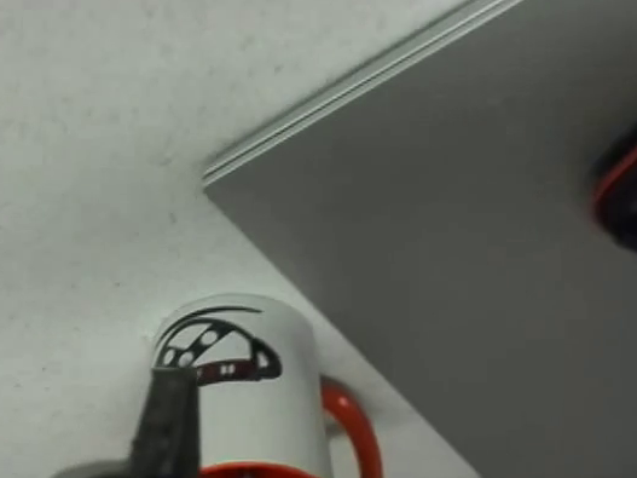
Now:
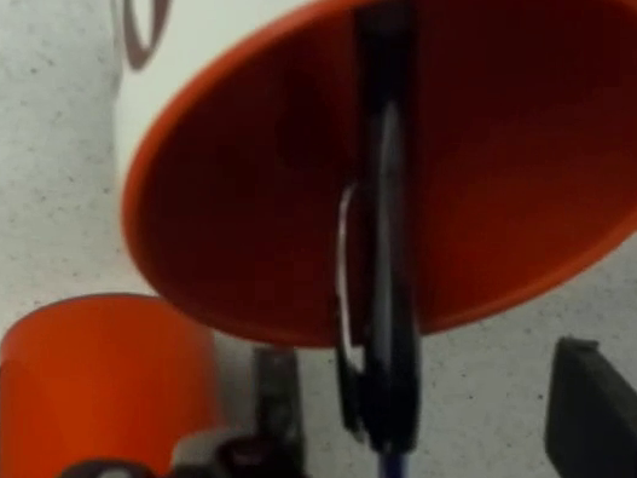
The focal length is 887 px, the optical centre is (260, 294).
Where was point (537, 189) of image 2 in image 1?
out of view
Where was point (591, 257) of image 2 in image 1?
out of view
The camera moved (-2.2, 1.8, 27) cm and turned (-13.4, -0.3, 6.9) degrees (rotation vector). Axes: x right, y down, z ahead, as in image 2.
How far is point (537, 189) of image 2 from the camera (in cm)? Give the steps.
Same point in image 1: out of view, so can't triangulate
Depth: about 15.4 cm
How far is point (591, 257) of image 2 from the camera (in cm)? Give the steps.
Same point in image 1: out of view, so can't triangulate
Depth: about 14.6 cm
